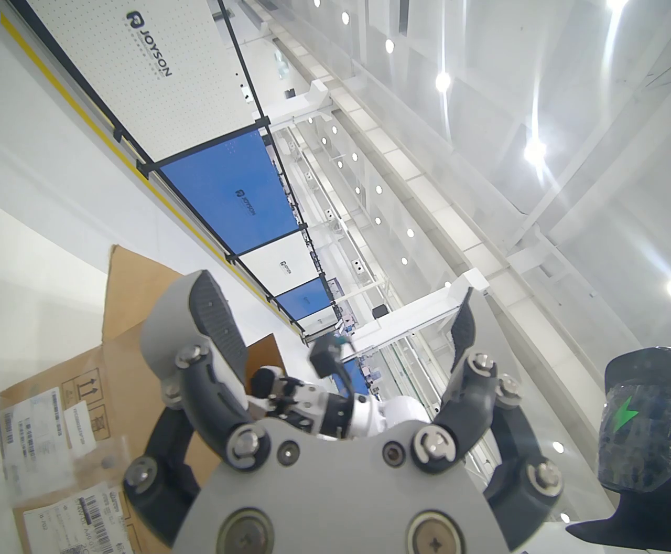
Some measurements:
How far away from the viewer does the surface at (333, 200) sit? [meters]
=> 8.198m
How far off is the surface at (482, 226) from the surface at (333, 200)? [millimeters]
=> 4528mm
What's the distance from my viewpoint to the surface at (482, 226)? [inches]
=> 220.3in
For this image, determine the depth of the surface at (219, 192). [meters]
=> 2.539m
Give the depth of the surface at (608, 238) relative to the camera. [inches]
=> 138.2in
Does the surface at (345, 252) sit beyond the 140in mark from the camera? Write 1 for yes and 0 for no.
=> 1
